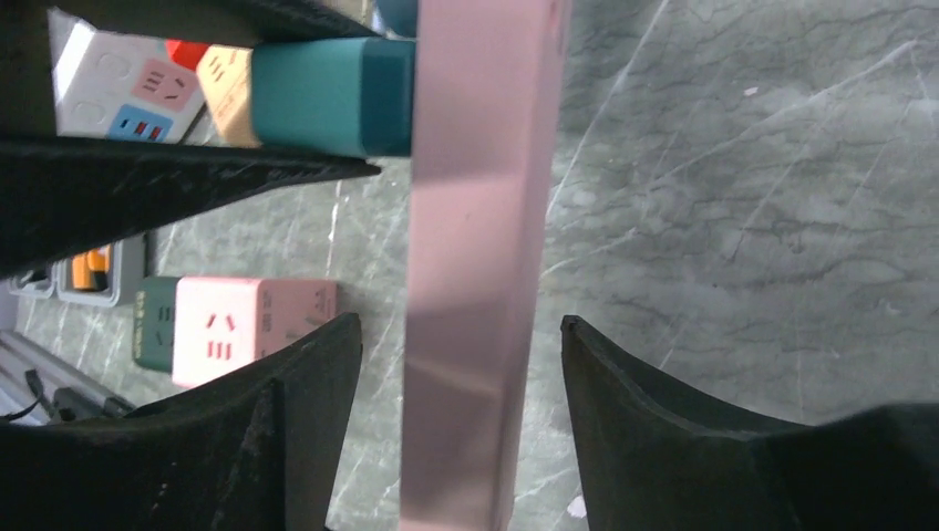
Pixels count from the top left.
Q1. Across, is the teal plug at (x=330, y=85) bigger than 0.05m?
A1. No.

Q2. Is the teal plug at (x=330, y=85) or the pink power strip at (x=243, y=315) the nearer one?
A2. It's the teal plug.

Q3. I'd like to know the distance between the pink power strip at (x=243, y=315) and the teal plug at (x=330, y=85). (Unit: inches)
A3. Straight line: 6.4in.

